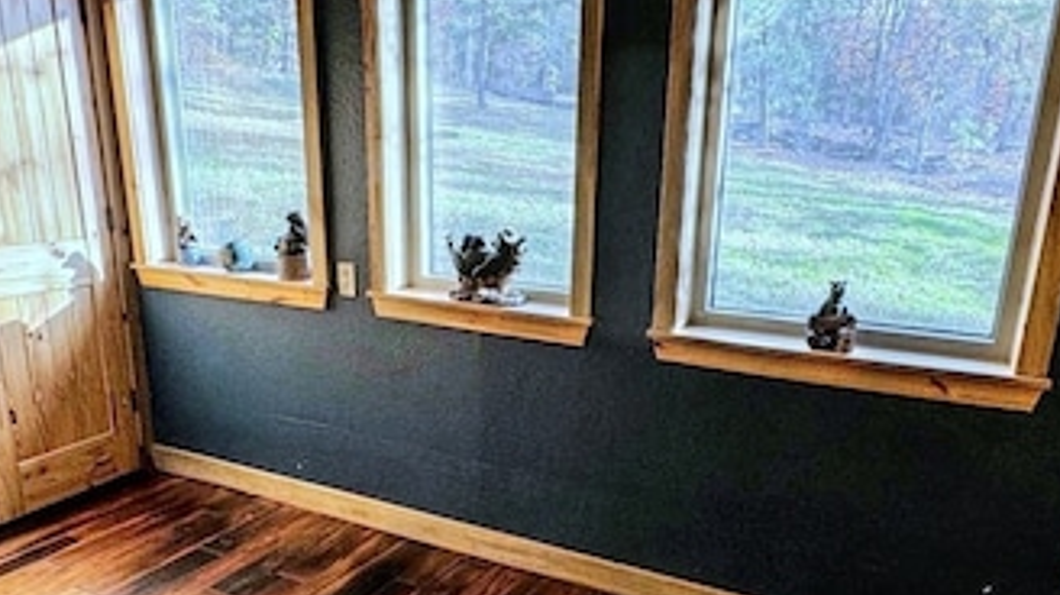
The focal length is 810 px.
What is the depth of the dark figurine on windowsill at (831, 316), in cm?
221.9
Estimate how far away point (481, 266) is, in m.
2.680
